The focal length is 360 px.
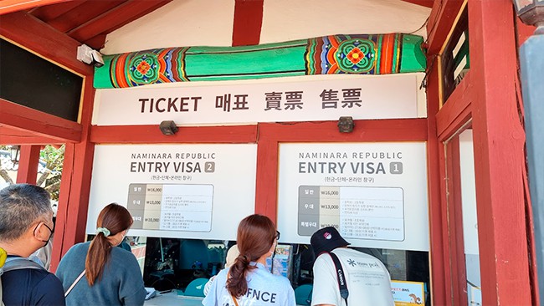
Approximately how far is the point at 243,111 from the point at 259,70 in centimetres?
34

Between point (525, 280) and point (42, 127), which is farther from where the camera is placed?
point (42, 127)

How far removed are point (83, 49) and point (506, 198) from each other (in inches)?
118

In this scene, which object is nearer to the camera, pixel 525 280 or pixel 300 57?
pixel 525 280

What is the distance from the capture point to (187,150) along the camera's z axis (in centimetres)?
284

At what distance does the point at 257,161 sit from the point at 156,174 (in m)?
0.83

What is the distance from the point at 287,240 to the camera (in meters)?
2.53

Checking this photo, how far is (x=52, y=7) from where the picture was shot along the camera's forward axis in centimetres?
261

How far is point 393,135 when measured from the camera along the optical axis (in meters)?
2.43

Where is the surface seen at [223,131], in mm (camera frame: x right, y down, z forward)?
(-369, -161, 2746)

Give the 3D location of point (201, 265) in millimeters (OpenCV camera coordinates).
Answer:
(-534, 851, 2752)

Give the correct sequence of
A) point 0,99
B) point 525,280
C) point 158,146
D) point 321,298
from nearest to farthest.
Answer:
1. point 525,280
2. point 321,298
3. point 0,99
4. point 158,146

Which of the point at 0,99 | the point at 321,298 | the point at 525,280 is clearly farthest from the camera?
the point at 0,99

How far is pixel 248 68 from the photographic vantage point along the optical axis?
2621 millimetres

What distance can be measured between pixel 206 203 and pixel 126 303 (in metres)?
1.05

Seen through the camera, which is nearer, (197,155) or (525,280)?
(525,280)

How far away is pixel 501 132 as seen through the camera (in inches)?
45.4

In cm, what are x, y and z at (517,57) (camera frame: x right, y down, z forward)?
(81, -32, 120)

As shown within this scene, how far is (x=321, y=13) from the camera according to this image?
9.04 feet

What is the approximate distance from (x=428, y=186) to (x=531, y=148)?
178 cm

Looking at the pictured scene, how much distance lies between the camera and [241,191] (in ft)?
8.80

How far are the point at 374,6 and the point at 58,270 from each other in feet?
8.49

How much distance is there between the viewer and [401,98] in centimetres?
248
